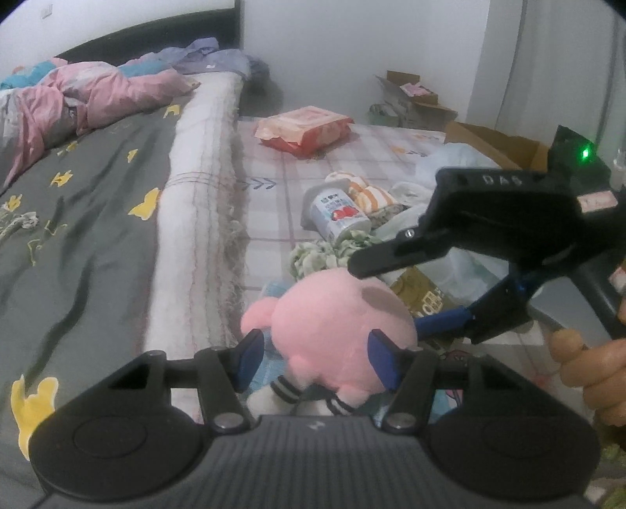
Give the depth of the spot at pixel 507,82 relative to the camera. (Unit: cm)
121.9
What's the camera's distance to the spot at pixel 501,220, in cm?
11.2
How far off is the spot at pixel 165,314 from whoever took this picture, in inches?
7.0
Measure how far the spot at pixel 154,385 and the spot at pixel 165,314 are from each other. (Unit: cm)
12.3
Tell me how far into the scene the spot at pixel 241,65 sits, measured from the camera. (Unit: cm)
110.3
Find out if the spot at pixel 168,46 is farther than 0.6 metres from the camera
Yes
